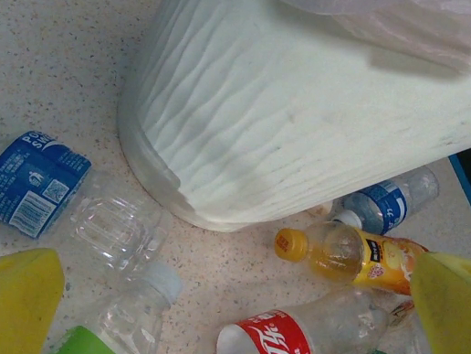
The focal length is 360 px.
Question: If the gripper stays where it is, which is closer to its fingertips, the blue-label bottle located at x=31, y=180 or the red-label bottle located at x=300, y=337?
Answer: the blue-label bottle

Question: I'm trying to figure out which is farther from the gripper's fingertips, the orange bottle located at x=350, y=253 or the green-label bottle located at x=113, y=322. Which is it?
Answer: the orange bottle

